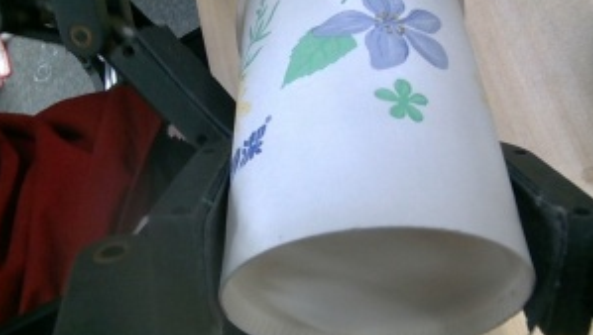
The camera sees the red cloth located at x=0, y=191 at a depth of 0.305 meters.
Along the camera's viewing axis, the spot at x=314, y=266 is 0.060 meters out.
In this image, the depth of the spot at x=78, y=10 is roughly 0.099 meters.
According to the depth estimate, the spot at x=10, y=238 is 0.299 meters from the camera.
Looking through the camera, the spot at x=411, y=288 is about 0.067 meters away.
